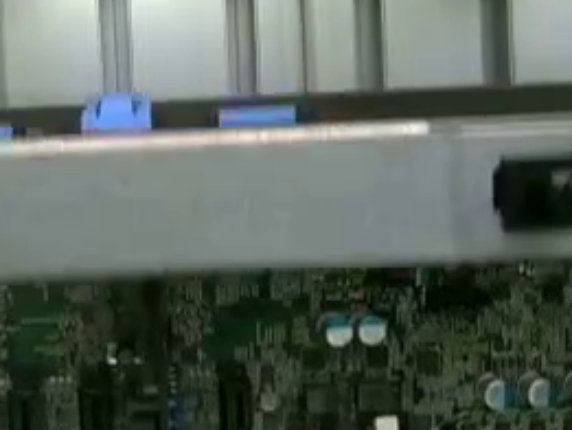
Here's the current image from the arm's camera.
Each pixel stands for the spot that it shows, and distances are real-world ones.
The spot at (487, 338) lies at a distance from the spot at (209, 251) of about 18 cm.
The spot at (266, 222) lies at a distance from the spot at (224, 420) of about 16 cm.
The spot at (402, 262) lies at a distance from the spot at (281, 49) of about 18 cm.
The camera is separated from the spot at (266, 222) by 10 cm.
